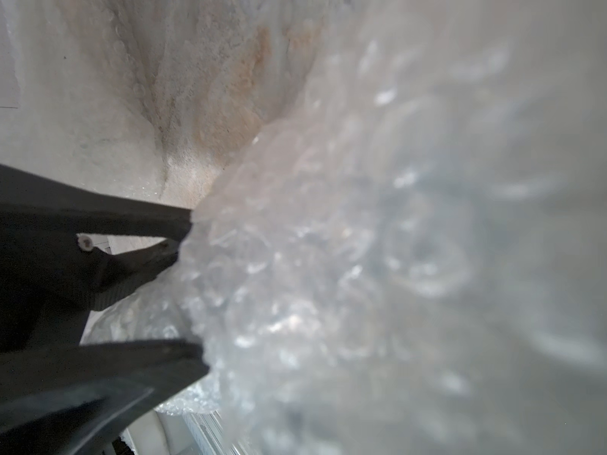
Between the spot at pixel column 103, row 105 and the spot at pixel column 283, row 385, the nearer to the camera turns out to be the spot at pixel column 283, row 385.
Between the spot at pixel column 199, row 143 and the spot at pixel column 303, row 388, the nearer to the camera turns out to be the spot at pixel column 303, row 388.
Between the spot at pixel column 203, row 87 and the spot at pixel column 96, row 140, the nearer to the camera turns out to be the spot at pixel column 203, row 87.
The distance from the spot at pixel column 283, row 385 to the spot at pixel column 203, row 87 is 15 cm.
